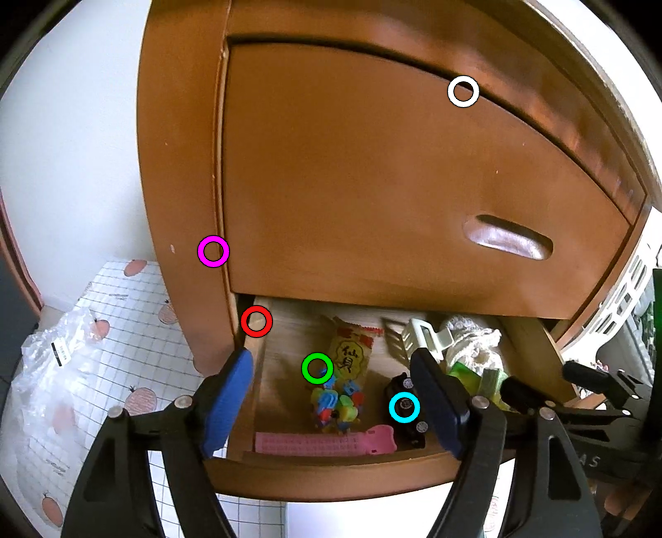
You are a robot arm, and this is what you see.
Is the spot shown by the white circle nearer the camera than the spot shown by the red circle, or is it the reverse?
That's the spot shown by the white circle.
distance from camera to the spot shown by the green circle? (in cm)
Maybe 23.8 cm.
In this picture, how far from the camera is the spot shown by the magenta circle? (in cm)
Roughly 13.4 cm from the viewpoint.
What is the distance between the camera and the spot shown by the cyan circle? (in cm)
The spot shown by the cyan circle sits about 19.3 cm away.
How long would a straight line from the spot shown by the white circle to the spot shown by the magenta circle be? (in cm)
About 15.7 cm, straight-line.
